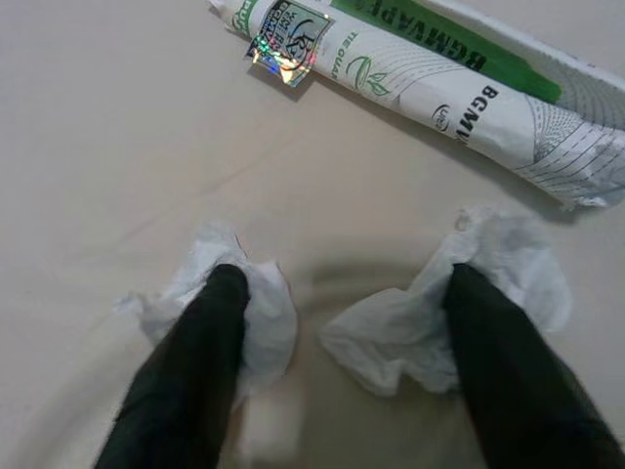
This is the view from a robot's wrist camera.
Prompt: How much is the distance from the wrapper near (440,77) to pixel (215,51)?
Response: 0.07 meters.

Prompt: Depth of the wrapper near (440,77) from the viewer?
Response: 0.10 meters.

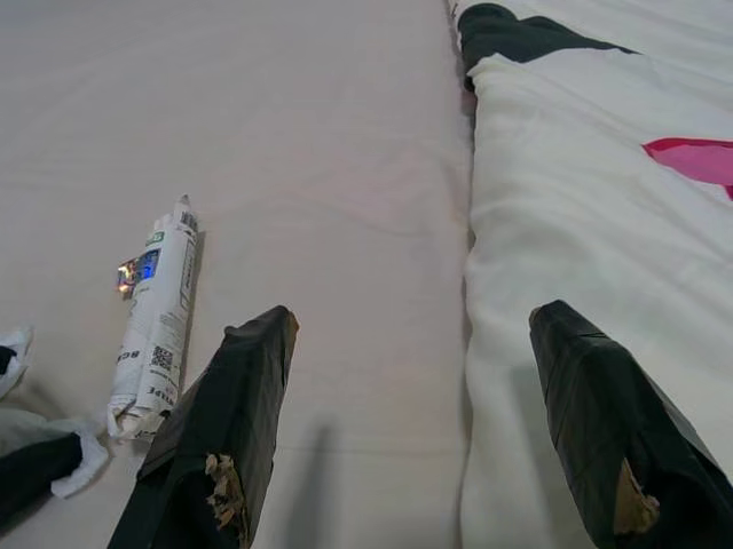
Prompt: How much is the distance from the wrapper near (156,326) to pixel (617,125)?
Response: 0.24 meters.

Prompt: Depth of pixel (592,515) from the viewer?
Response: 0.08 meters.

